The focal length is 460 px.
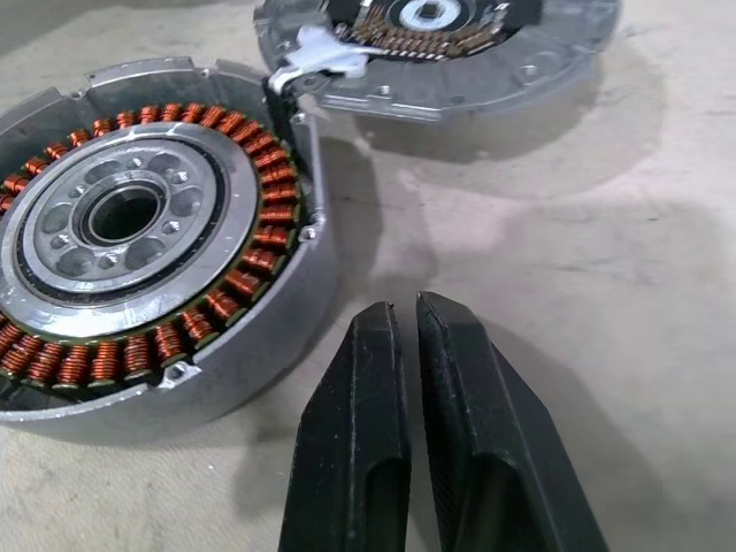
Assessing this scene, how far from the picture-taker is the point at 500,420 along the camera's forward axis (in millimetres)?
62

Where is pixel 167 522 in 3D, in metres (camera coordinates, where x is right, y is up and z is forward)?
(-0.038, -0.047, 0.087)

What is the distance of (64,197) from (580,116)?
0.14 meters

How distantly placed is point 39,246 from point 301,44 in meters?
0.07

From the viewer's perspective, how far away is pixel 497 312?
0.10 m

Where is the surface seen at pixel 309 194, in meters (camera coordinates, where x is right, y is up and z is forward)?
(-0.012, 0.019, 0.106)

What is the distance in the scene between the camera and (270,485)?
8.9cm

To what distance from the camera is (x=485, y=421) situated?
6.1cm

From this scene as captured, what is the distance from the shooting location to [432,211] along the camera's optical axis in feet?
0.39

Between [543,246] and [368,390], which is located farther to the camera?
[543,246]

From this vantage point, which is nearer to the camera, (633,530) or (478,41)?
(633,530)

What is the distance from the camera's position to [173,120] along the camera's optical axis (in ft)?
0.38

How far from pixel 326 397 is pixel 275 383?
3.4cm

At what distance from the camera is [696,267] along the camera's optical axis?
4.07 inches

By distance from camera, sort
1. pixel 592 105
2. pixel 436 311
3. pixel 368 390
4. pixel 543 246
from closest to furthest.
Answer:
pixel 368 390
pixel 436 311
pixel 543 246
pixel 592 105

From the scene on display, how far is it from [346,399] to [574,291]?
65mm

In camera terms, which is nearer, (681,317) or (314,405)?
(314,405)

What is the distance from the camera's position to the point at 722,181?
11.4cm

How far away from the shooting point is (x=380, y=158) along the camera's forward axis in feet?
0.42

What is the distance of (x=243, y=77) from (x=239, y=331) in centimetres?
7.0

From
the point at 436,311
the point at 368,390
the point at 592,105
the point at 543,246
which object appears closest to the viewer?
the point at 368,390

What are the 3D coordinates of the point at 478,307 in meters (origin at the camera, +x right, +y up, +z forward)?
(0.027, -0.007, 0.105)

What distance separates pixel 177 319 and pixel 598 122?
4.80 inches
